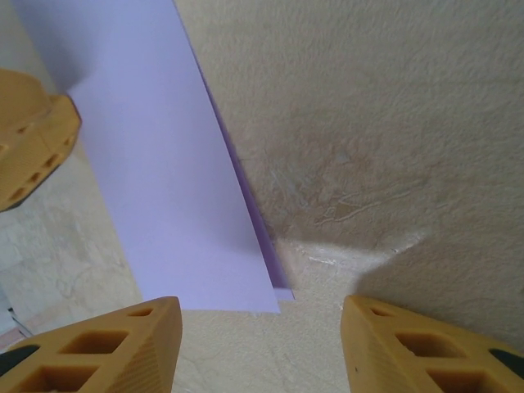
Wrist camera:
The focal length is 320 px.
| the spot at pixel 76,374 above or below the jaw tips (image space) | below |
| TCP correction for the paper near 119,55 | left 0.05 meters and up 0.07 meters |
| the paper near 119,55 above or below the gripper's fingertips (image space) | above |
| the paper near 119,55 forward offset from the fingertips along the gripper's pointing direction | 0.06 meters |
